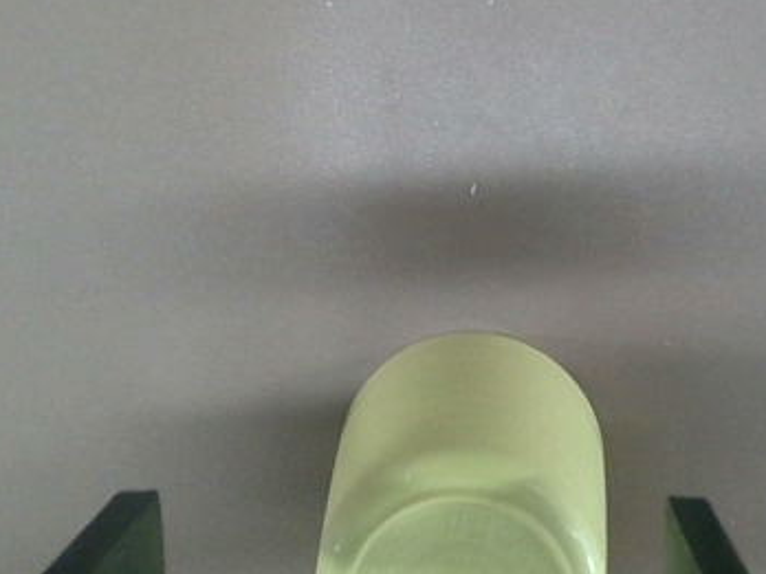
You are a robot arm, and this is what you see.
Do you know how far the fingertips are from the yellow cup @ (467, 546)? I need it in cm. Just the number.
1.0
